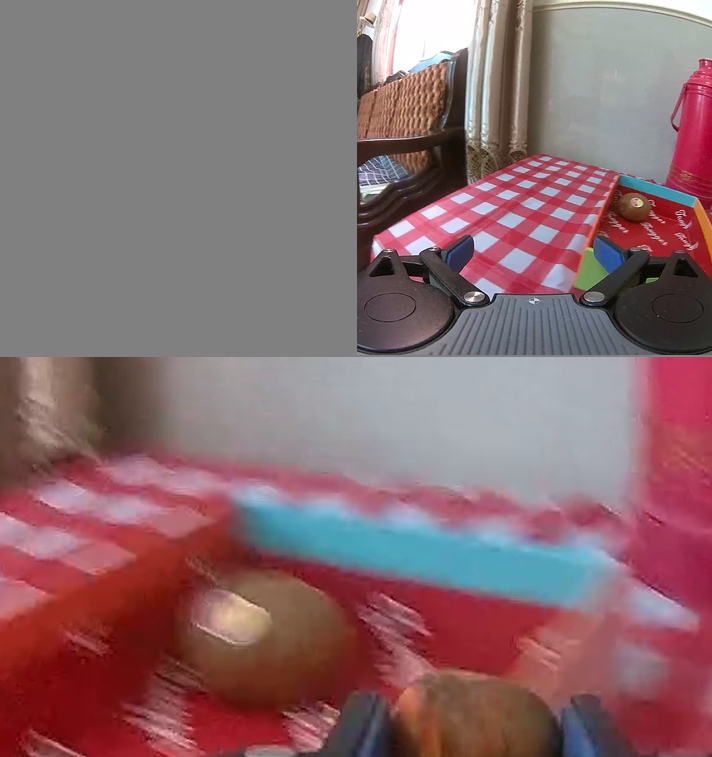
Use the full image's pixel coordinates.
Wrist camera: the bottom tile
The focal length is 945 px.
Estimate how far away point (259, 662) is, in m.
0.320
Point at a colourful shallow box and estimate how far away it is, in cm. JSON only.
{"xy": [426, 561], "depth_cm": 35.9}
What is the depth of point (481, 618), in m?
0.352
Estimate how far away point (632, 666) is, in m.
0.369
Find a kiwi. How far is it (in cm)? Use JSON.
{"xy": [264, 638], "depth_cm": 32.0}
